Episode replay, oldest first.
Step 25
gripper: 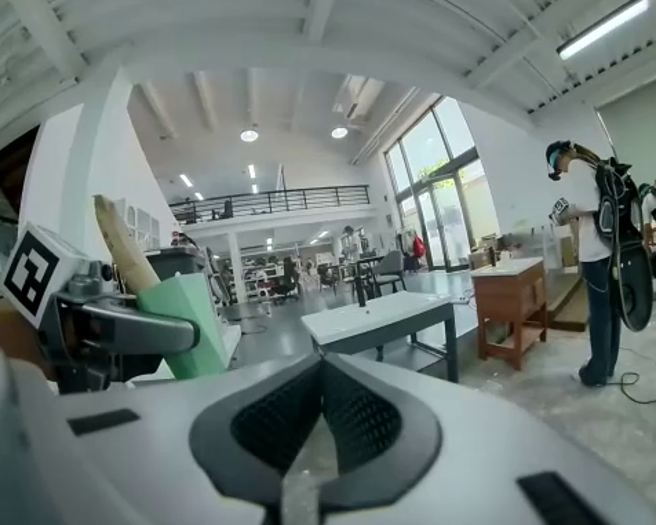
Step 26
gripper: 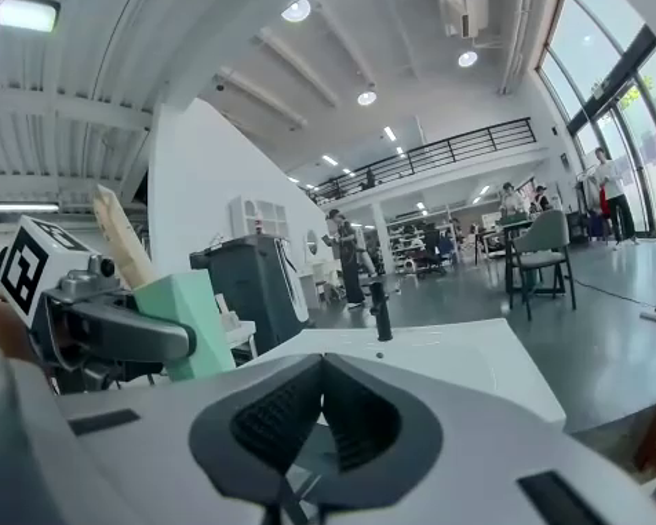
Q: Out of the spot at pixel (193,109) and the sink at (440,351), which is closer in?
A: the sink at (440,351)
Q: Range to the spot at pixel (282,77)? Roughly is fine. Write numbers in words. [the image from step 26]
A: fourteen feet
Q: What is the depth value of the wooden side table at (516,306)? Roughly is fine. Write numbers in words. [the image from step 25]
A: four feet
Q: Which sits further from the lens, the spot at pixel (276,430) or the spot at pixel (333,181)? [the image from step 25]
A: the spot at pixel (333,181)
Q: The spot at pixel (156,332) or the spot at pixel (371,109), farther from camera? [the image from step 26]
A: the spot at pixel (371,109)
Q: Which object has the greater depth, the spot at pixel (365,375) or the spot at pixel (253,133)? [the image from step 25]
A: the spot at pixel (253,133)
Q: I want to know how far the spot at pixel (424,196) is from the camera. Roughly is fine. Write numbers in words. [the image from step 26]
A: eighteen feet
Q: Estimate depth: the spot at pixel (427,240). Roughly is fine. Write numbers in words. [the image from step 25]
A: nineteen feet
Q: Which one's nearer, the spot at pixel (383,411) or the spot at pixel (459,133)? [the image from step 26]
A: the spot at pixel (383,411)
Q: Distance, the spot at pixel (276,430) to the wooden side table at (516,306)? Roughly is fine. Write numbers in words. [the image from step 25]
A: six feet
